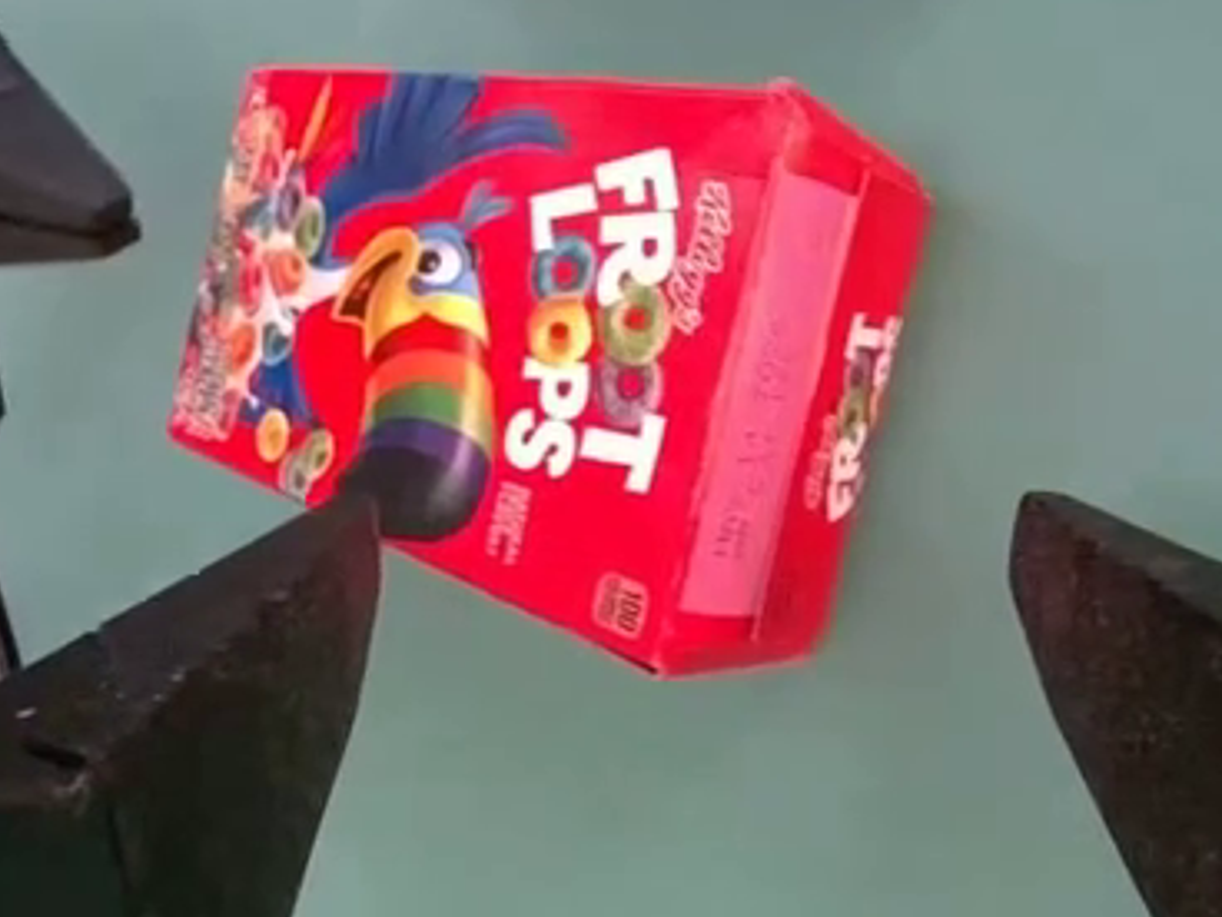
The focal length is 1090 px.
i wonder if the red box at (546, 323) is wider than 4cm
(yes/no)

yes

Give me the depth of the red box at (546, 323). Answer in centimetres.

16

